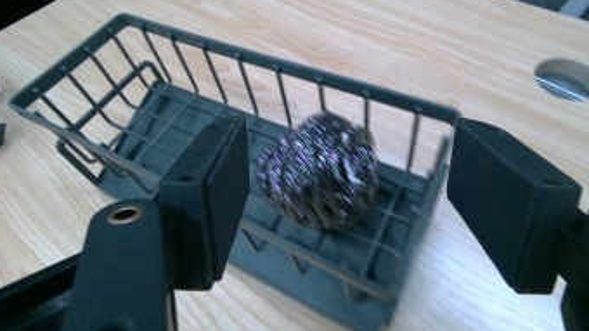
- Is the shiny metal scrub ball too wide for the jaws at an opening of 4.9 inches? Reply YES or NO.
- NO
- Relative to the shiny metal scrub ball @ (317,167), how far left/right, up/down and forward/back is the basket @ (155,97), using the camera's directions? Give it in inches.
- left by 4.8 inches, up by 1.6 inches, forward by 4.4 inches
